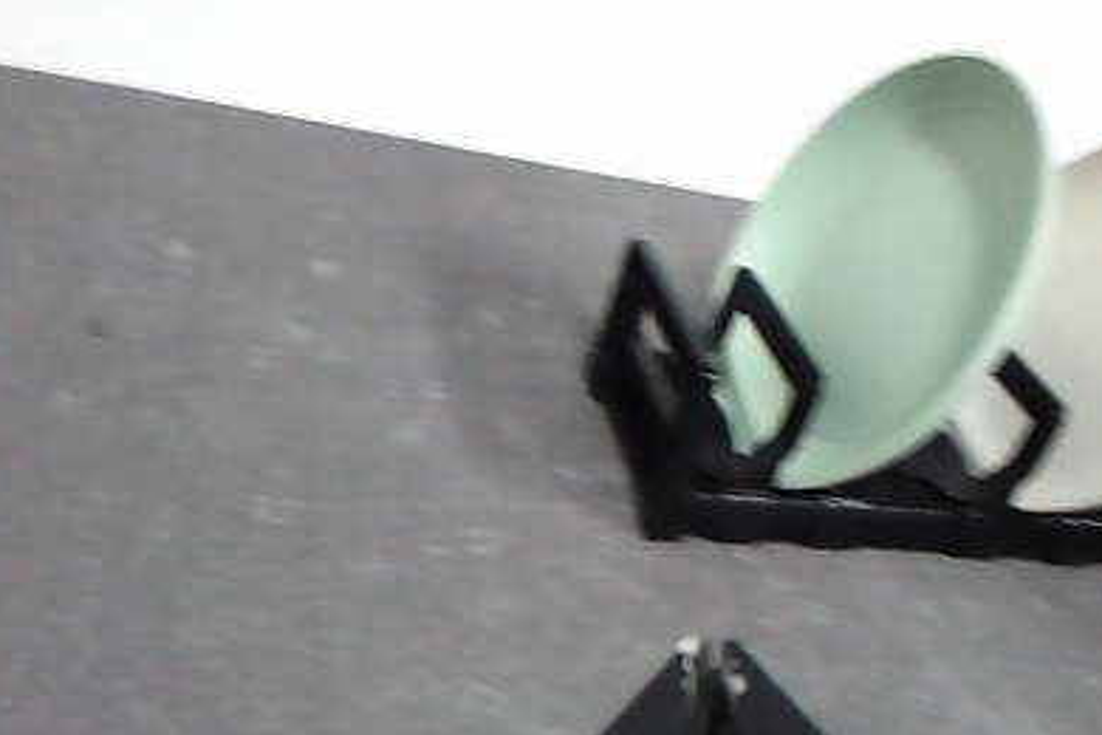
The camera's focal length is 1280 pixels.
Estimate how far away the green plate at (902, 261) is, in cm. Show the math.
Physical size ≈ 18.7 cm
Edge pixels: (734, 445), (1029, 98)
Size in the image = √((1029 - 734)² + (445 - 98)²) = 455 px
Distance = focal length × physical size / size in the image = 1280 × 18.7 / 455 = 52.6 cm
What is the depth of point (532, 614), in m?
0.45
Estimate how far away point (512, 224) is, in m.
0.74
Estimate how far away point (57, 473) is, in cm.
44.0
